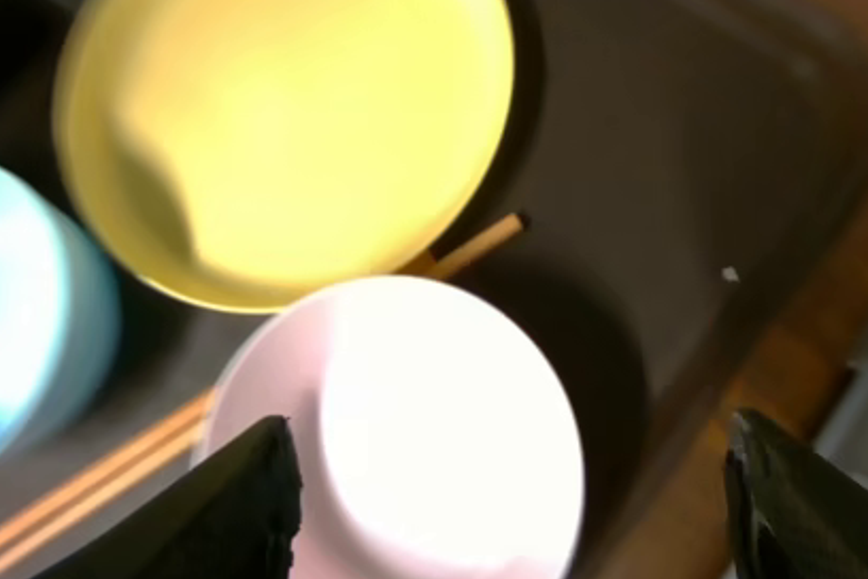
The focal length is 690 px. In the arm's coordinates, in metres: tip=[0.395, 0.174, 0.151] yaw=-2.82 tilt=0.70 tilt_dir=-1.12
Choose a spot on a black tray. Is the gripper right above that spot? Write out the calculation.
Black tray: pixel (696, 139)
Going straight down, the gripper lands at: (539, 438)
Gap right in the image ≈ 0.059 m
Gap up in the image ≈ 0.107 m
Image right, in the arm's axes = (cos(yaw), sin(yaw)) = (cos(-2.82), sin(-2.82)) = (-0.949, -0.316)
Image up, in the arm's axes = (-sin(yaw), cos(yaw)) = (0.316, -0.949)
Move = gap right * image right + gap up * image up = 0.059 * (-0.949, -0.316) + 0.107 * (0.316, -0.949) = (-0.022, -0.120) m
New position = tip + move = (0.395, 0.174) + (-0.022, -0.120) = (0.373, 0.054) m
Length of the move = sqrt((-0.022)^2 + (-0.120)^2) = 0.122 m
Lined up (within 0.02 m)? 0.122 >= 0.02, so no
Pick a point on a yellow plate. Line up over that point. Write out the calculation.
Yellow plate: pixel (284, 84)
Going straight down, the gripper lands at: (539, 438)
Gap right in the image ≈ -0.105 m
Gap up in the image ≈ 0.137 m
Image right, in the arm's axes = (cos(yaw), sin(yaw)) = (cos(-2.82), sin(-2.82)) = (-0.949, -0.316)
Image up, in the arm's axes = (-sin(yaw), cos(yaw)) = (0.316, -0.949)
Move = gap right * image right + gap up * image up = -0.105 * (-0.949, -0.316) + 0.137 * (0.316, -0.949) = (0.143, -0.097) m
New position = tip + move = (0.395, 0.174) + (0.143, -0.097) = (0.538, 0.077) m
Length of the move = sqrt(0.143^2 + (-0.097)^2) = 0.173 m
Lined up to begin with (within 0.02 m)? 0.173 >= 0.02, so no
